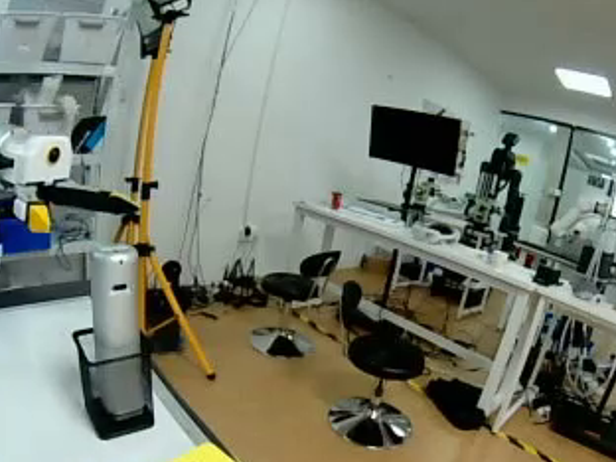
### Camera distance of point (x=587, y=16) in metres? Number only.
2.40

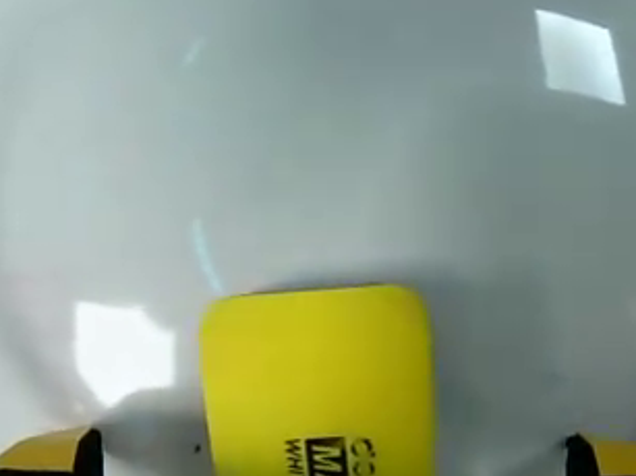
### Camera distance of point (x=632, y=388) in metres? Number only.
0.11

